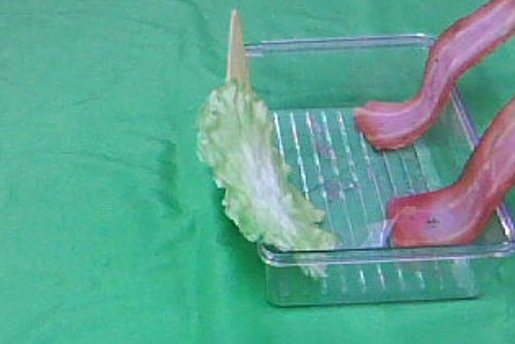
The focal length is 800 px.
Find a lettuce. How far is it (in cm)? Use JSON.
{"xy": [264, 203], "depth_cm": 42.4}
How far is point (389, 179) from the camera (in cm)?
51.4
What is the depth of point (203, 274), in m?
0.465
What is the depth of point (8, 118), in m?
0.562
